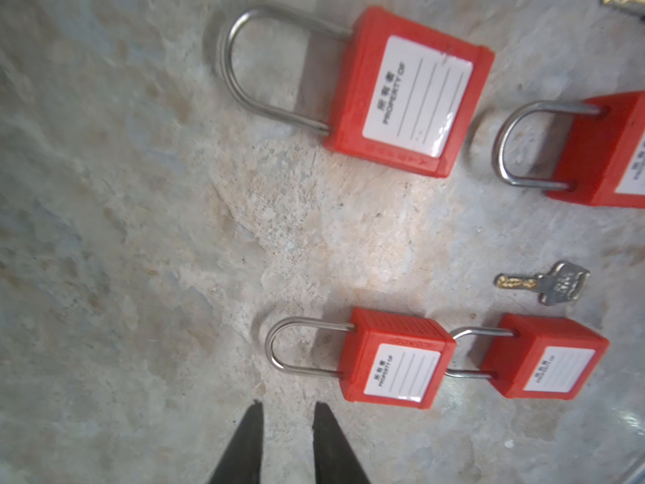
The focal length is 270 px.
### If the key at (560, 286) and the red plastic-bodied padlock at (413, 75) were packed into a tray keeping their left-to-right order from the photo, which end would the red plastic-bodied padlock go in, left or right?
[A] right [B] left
[B]

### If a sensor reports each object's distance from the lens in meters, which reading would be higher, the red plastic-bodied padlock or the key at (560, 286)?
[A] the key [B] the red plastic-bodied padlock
[A]

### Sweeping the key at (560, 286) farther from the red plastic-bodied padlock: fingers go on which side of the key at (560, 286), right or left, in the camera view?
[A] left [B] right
[A]

